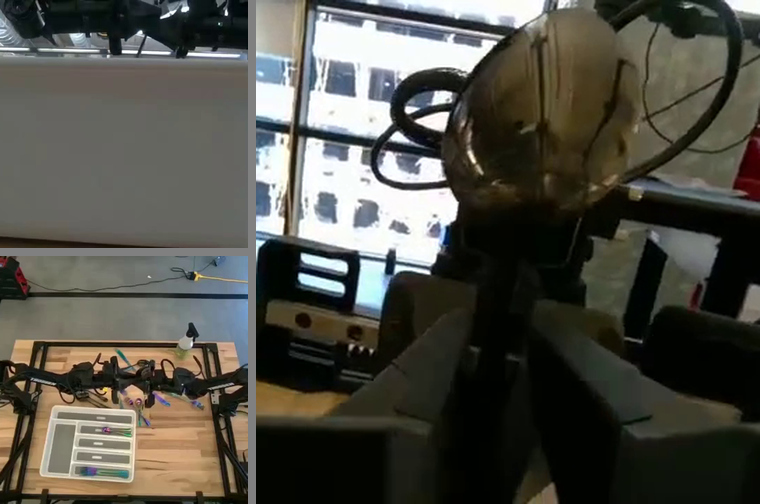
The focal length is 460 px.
fingertip line-up move for the dark spoon near (x=543, y=104):
right by 0.4 inches and up by 2.1 inches
end effector to the dark spoon near (x=543, y=104) axial:
0.3 inches
